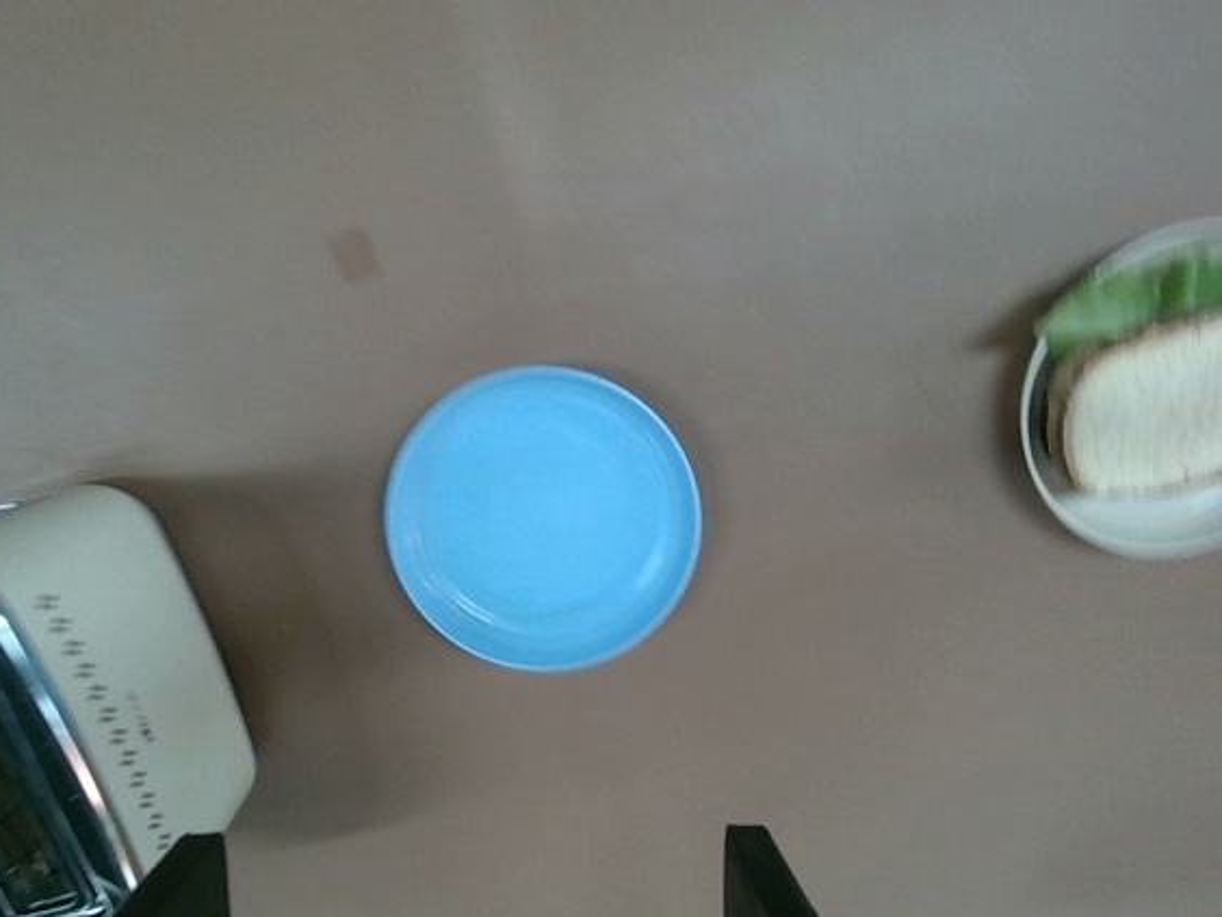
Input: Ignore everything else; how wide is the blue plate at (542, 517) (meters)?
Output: Roughly 0.200 m.
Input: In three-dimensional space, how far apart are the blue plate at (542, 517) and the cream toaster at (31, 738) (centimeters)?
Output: roughly 30.7 cm
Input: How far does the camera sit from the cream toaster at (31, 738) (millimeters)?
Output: Approximately 402 mm.
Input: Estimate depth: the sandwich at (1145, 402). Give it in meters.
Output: Depth: 0.509 m.
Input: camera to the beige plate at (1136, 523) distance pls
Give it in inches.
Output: Depth: 21.1 in.
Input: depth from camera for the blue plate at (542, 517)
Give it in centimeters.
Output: Around 54.7 cm.
